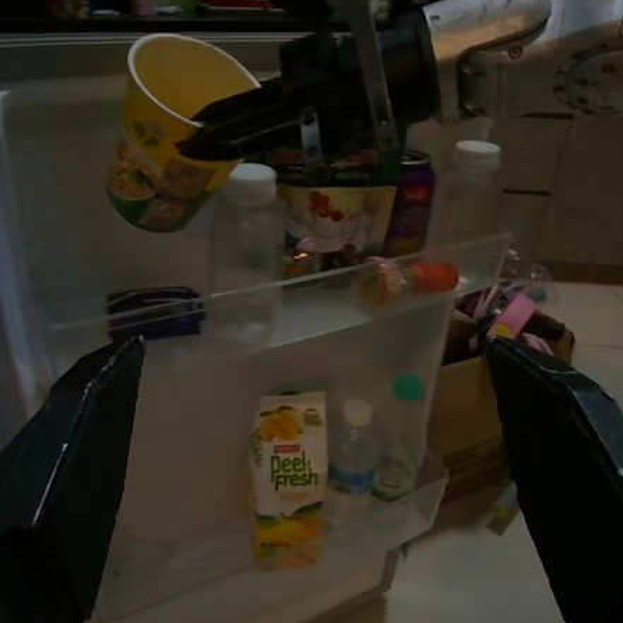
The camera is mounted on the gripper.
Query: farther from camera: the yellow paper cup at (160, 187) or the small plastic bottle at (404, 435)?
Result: The small plastic bottle, by depth.
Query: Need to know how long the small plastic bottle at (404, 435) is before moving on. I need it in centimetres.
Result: close to 14.7 centimetres
